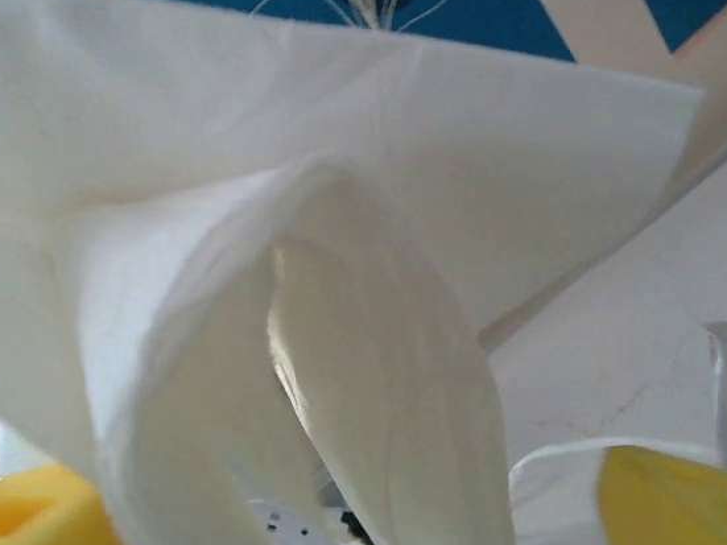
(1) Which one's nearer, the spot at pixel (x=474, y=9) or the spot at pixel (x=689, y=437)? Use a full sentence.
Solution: Of the spot at pixel (x=474, y=9) and the spot at pixel (x=689, y=437), the camera is closer to the spot at pixel (x=689, y=437).
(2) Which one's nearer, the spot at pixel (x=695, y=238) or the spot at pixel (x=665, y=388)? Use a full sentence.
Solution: Of the spot at pixel (x=695, y=238) and the spot at pixel (x=665, y=388), the camera is closer to the spot at pixel (x=665, y=388).
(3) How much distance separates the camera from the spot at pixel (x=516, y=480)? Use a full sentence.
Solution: The spot at pixel (x=516, y=480) has a depth from the camera of 55.6 centimeters.
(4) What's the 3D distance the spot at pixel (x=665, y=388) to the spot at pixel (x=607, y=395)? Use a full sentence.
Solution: The distance from the spot at pixel (x=665, y=388) to the spot at pixel (x=607, y=395) is 5.9 centimeters.
